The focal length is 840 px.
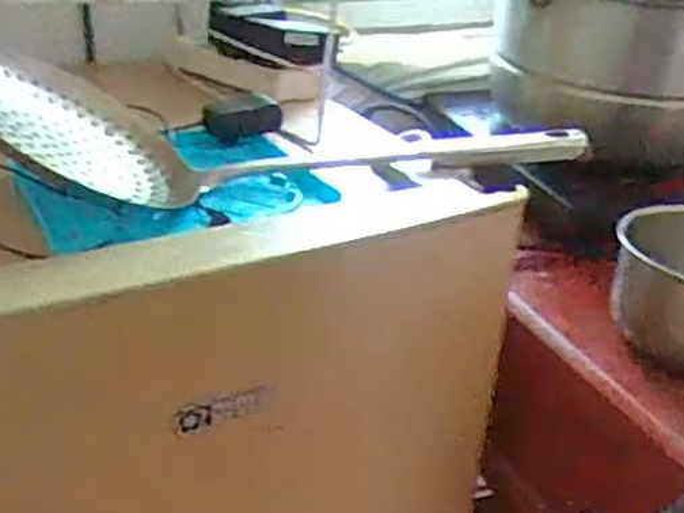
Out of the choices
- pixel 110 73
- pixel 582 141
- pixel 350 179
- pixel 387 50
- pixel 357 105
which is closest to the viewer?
pixel 350 179

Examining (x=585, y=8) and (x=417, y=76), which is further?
(x=417, y=76)

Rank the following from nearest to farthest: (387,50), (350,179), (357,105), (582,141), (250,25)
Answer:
(350,179), (582,141), (250,25), (357,105), (387,50)

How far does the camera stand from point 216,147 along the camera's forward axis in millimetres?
616

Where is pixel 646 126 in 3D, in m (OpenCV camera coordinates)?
(0.290, -0.123, 0.806)

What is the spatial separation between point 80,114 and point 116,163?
0.149 ft

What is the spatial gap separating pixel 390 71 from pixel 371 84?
0.091 feet

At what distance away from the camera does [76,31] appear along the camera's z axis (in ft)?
2.695

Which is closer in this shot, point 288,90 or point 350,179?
point 350,179

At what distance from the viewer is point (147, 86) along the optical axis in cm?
81.8

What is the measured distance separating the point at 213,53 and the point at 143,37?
0.263ft

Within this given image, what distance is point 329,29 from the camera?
0.773 m

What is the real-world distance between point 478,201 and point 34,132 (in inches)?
11.18

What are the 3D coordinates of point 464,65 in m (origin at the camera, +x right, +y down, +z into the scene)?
(0.153, -0.237, 1.049)

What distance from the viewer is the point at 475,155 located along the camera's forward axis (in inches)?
23.93

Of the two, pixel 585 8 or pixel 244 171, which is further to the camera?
pixel 585 8

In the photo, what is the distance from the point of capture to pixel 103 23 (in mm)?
809

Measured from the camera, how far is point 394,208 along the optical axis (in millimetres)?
516

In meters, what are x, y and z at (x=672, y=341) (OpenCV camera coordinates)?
(0.241, 0.062, 0.619)

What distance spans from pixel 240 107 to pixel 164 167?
0.296 feet

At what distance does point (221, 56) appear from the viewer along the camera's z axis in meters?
0.770

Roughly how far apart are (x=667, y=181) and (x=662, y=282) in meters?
0.267

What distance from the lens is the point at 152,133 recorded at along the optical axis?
0.600m
